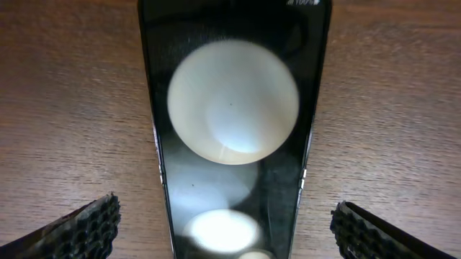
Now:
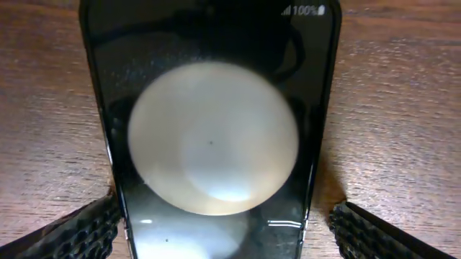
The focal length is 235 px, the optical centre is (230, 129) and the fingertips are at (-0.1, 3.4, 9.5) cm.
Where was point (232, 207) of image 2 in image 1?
[245, 158]
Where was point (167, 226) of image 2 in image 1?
[193, 173]
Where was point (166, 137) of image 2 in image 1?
[197, 99]
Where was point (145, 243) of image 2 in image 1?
[176, 187]
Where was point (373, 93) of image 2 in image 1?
[359, 67]
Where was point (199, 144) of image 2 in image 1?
[223, 104]
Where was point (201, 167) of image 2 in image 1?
[223, 123]
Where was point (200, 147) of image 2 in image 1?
[223, 107]
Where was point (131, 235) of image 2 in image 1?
[165, 180]
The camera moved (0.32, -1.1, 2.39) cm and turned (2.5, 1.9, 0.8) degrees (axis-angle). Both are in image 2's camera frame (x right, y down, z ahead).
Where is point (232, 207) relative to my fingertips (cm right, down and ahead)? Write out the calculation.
Match in image 1: (245, 158)
Lens distortion: small
With the camera's turn undone = (245, 158) rotated by (-2.5, -1.9, -0.8) degrees = (238, 168)
Shift in y = 168 - 207 = -39 px
Pixels from centre = 168 - 129 = 39 px
Depth = (focal length * move down - pixels from centre * move ahead) / shift = (235 * (-1.1) - 39 * 2.39) / (-39) = (-258.5 - 93.21) / (-39) = -351.71 / (-39) = 9.0 cm
Right of the camera = (x - centre x) * depth / focal length = (232 - 230) * 9.0 / 235 = 0.1 cm
Down from the camera = (y - centre y) * depth / focal length = (207 - 129) * 9.0 / 235 = 3.0 cm
Offset = (right, down, depth) - fingertips = (0.1, 3.0, 9.0) - (-0.1, 3.4, 9.5) = (0.2, -0.4, -0.5) cm
Would closing now pinch that exact spot? yes
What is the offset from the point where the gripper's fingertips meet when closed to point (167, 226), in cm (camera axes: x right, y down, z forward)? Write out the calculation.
Match in image 1: (193, 173)
Lens distortion: small
With the camera's turn undone = (193, 173) rotated by (-2.5, -1.9, -0.8) degrees = (185, 185)
Shift in y = 185 - 226 = -41 px
Pixels from centre = 185 - 129 = 56 px
Depth = (focal length * move down - pixels from centre * move ahead) / shift = (235 * (-1.1) - 56 * 2.39) / (-41) = (-258.5 - 133.84) / (-41) = -392.34 / (-41) = 9.6 cm
Right of the camera = (x - centre x) * depth / focal length = (167 - 230) * 9.6 / 235 = -2.6 cm
Down from the camera = (y - centre y) * depth / focal length = (226 - 129) * 9.6 / 235 = 4.0 cm
Offset = (right, down, depth) - fingertips = (-2.6, 4.0, 9.6) - (-0.1, 3.4, 9.5) = (-2.5, 0.6, 0.1) cm
Would closing now pinch that exact spot? maybe
